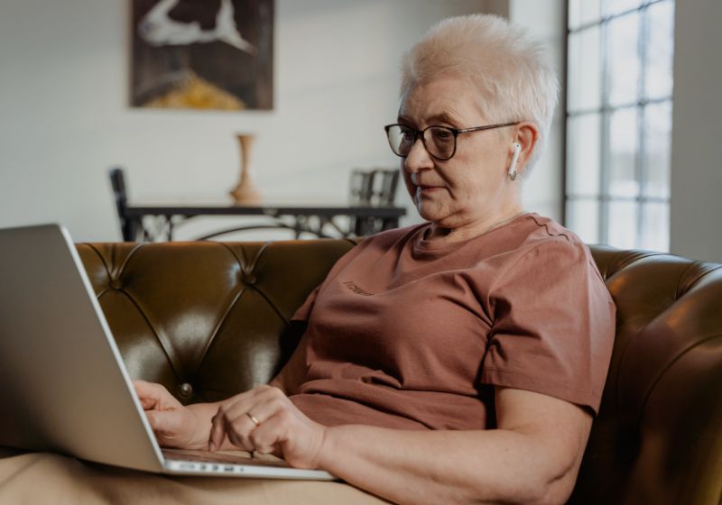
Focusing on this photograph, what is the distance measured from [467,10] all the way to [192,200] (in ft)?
10.5

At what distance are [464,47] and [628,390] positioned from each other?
0.57 m

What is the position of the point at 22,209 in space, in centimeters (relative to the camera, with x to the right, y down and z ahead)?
(-236, -30, 666)

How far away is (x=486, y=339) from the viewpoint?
4.22ft

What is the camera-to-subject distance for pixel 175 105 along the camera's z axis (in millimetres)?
6801

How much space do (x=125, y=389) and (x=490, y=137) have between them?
2.49 feet

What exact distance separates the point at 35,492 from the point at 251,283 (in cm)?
74

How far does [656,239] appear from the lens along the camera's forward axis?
15.7ft

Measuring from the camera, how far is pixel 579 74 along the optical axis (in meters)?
5.87

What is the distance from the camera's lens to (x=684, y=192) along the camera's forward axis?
13.3 ft

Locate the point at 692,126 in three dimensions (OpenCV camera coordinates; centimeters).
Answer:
(138, -52, 397)

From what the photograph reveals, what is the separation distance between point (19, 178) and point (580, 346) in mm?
6089

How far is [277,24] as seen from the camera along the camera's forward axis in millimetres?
6863

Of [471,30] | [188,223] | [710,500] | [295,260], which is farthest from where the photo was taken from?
[188,223]

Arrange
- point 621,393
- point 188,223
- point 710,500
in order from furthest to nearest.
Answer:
point 188,223, point 621,393, point 710,500

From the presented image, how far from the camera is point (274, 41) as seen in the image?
6.87 meters

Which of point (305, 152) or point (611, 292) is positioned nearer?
point (611, 292)

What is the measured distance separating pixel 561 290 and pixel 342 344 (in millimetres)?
357

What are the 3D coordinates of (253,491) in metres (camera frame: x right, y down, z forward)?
(-0.12, 0.27, 1.07)

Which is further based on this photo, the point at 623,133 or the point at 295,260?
the point at 623,133

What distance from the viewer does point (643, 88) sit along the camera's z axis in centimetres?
495

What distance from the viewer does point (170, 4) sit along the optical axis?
267 inches

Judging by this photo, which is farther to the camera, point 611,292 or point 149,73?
point 149,73
